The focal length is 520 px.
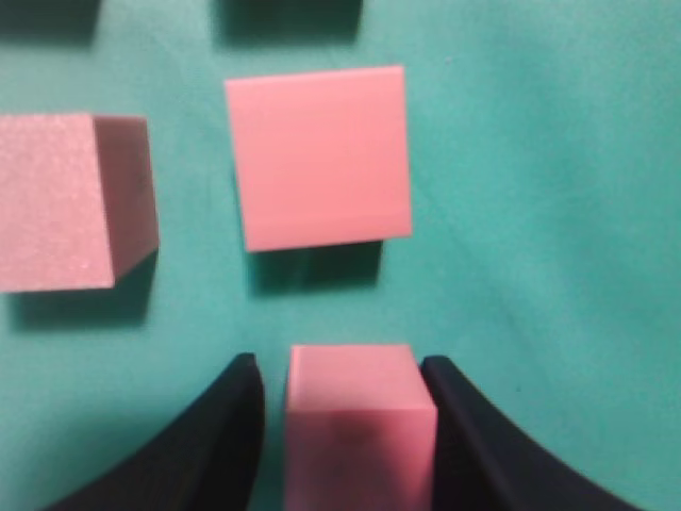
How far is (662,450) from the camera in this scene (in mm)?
143

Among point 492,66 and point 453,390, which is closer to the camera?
point 453,390

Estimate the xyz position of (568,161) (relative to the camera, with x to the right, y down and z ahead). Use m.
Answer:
(0.053, -0.018, 0.124)

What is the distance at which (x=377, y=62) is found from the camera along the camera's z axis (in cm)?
11.5

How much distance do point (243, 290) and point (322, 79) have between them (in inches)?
2.27

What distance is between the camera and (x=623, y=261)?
130mm

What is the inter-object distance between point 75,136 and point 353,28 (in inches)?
2.39

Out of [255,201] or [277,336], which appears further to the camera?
[277,336]

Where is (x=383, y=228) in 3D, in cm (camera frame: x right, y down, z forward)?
(0.7, -0.1, 9.5)

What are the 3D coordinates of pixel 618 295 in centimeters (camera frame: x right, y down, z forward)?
(6.9, 1.5, 13.2)

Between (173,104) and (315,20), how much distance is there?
36mm

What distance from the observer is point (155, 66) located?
0.370 ft

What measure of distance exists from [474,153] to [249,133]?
57mm

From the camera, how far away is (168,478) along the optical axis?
71 mm

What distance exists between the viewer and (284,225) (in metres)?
0.09

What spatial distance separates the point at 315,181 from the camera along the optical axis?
0.302 feet

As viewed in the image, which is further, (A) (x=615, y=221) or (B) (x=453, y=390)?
(A) (x=615, y=221)

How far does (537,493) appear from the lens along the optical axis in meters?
0.07

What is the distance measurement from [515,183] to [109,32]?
96 mm

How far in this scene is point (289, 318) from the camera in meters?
0.13

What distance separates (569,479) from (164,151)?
9.9 cm
